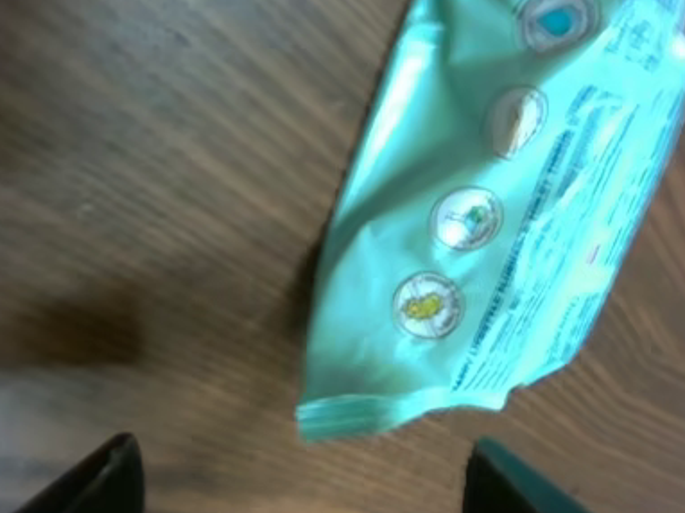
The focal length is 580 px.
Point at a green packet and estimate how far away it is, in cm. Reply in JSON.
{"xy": [540, 78], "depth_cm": 9.9}
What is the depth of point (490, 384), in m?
0.115
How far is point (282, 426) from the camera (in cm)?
13.4
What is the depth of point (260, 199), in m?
0.112
